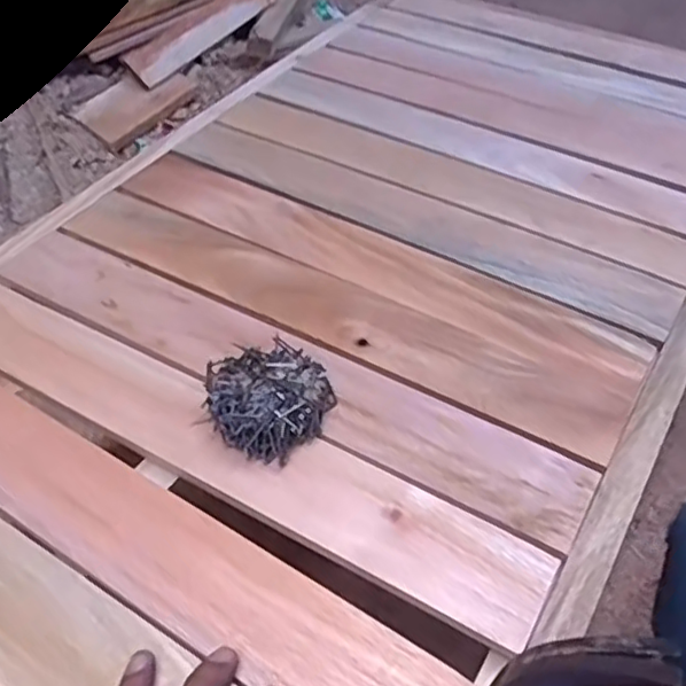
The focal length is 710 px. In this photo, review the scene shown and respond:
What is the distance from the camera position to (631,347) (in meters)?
0.577

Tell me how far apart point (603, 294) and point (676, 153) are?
25.2 centimetres

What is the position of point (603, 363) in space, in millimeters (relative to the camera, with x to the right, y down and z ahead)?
(205, 16, 561)

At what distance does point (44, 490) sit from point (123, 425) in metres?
0.068

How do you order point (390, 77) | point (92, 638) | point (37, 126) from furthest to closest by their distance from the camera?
point (37, 126), point (390, 77), point (92, 638)

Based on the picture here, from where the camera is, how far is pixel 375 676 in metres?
0.399

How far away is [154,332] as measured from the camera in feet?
1.904

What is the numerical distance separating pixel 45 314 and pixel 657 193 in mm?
596

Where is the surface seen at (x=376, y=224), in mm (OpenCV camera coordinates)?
(32, -113, 681)

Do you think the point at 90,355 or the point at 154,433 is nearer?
the point at 154,433

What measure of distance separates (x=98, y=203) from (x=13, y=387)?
0.236m

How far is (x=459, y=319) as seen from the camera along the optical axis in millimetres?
592

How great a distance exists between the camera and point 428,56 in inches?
36.75

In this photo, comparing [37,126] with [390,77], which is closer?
[390,77]

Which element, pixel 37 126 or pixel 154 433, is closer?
pixel 154 433

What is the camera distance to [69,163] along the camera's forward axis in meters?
1.361

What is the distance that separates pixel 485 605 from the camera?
1.388 feet

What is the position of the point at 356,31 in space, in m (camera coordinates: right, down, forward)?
(0.018, -0.429, 0.982)

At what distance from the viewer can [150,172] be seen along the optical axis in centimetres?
74.3

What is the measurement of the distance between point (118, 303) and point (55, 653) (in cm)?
29.2

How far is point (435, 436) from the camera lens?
1.671ft

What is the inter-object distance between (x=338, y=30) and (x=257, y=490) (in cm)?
73.2

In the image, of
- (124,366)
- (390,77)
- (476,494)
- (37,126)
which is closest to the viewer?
(476,494)
